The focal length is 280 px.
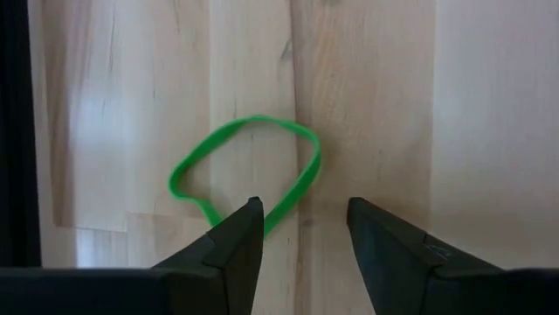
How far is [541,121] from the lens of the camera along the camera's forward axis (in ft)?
0.307

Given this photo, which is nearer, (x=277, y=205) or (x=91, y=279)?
(x=91, y=279)

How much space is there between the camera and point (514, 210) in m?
0.097

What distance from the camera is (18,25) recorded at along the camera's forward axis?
0.436ft

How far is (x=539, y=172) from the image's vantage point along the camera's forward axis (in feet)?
0.310

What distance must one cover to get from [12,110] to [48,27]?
0.043 meters

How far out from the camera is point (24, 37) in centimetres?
13.4

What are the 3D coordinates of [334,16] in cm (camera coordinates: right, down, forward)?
(2.0, -5.4, 10.6)

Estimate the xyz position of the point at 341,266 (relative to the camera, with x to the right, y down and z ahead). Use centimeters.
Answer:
(2.3, 4.2, 11.1)

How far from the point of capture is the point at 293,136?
0.111 meters

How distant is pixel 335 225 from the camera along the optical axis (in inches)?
4.35

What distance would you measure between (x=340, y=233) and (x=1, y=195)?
0.502ft

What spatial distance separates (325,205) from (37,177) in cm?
14.2

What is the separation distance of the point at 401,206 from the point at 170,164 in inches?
3.79

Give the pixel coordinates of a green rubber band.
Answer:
(247, 171)

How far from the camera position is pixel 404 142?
0.338ft

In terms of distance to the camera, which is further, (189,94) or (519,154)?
(189,94)

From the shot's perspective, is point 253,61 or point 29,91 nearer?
point 253,61
